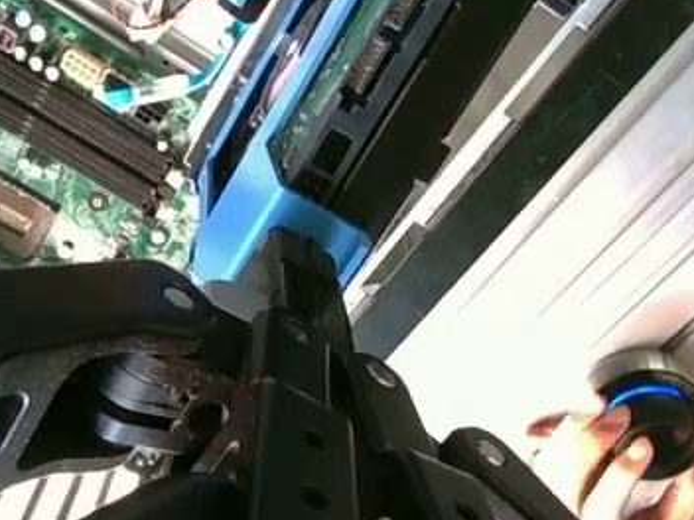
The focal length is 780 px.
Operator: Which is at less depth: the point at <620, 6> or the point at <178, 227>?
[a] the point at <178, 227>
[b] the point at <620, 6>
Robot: [b]
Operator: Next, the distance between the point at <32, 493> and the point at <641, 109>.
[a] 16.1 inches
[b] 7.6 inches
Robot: [a]
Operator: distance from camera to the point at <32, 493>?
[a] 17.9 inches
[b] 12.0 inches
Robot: [a]
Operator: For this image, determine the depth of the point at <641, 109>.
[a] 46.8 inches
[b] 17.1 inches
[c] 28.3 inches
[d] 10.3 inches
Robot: [b]
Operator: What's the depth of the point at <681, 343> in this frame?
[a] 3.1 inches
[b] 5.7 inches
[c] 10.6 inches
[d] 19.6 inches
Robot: [d]
